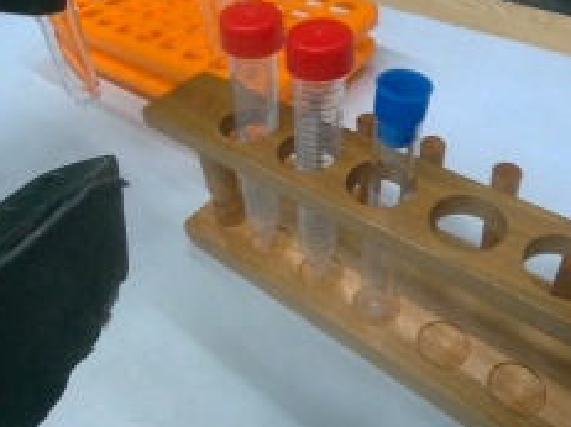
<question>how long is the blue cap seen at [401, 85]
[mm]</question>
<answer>roughly 22 millimeters</answer>
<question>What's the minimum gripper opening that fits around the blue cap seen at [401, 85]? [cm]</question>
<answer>roughly 1.4 centimeters</answer>
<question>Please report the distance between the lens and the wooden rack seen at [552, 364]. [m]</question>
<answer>roughly 0.196 meters</answer>
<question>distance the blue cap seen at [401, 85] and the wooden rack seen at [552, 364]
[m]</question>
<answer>roughly 0.122 meters</answer>
